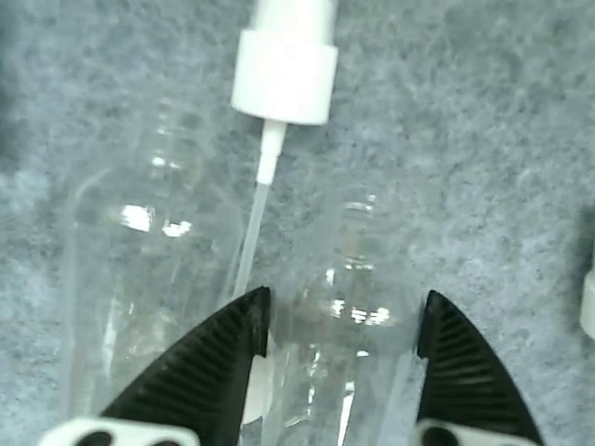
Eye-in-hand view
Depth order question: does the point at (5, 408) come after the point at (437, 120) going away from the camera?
Yes
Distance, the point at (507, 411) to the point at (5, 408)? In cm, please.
19.1 cm
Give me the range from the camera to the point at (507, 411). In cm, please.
8.3 cm
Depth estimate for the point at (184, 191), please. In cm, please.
12.4 cm
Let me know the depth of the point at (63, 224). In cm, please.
13.0 cm
